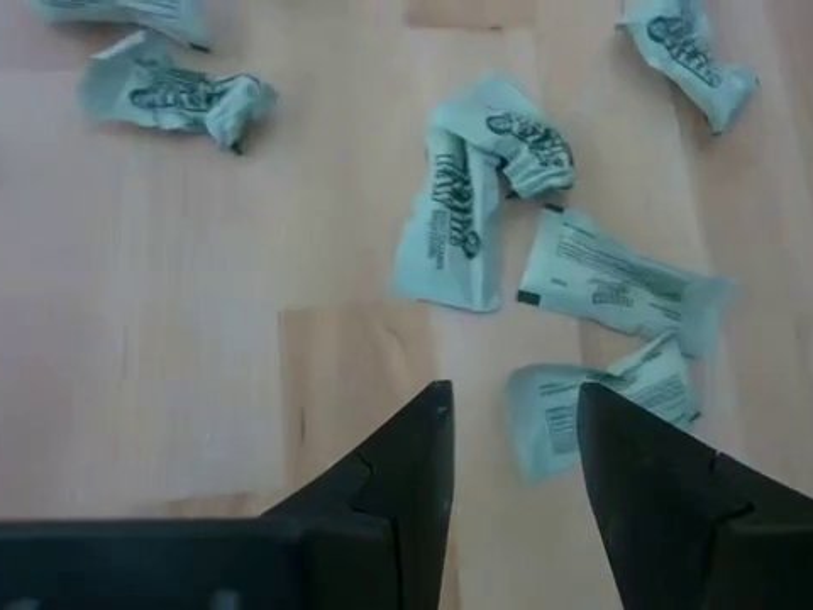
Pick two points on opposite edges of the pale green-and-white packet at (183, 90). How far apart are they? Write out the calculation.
True span ≈ 5.0 cm
Opposite edges: (89, 68), (269, 110)
Span in pixels = √((269 − 89)² + (110 − 68)²) = 185 px
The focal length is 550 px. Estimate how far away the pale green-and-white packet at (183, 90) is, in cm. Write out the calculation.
Distance = focal length × true span / span in pixels = 550 × 5.0 / 185 = 14.9 cm
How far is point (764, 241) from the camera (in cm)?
18.0
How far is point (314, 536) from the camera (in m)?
0.036
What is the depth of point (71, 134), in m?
0.159
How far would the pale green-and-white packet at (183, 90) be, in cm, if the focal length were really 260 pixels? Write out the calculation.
Distance = focal length × true span / span in pixels = 260 × 5.0 / 185 = 7.0 cm
